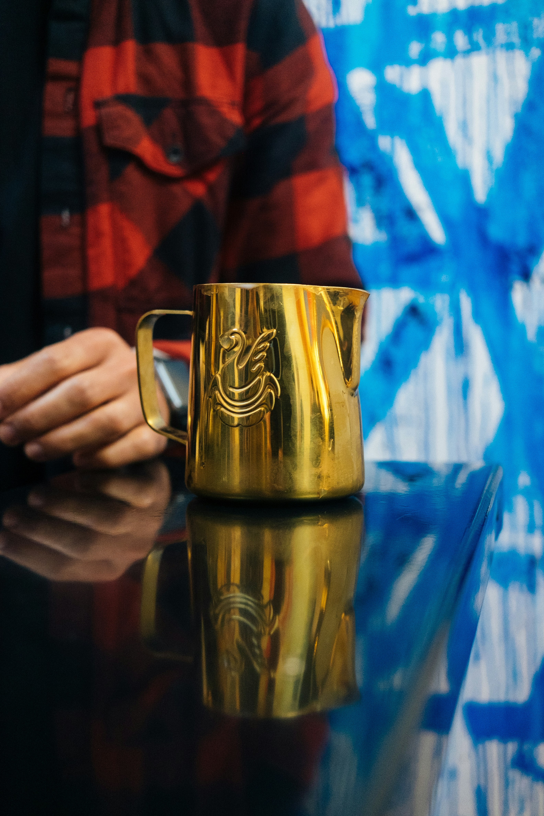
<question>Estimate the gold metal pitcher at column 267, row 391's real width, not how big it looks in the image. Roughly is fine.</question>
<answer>Approx. 94 mm.</answer>
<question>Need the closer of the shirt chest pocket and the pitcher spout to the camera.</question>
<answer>The pitcher spout.</answer>
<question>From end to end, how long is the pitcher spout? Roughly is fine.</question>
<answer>Approx. 46 mm.</answer>
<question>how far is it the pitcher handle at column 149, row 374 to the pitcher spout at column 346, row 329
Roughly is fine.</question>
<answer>Approx. 110 mm.</answer>
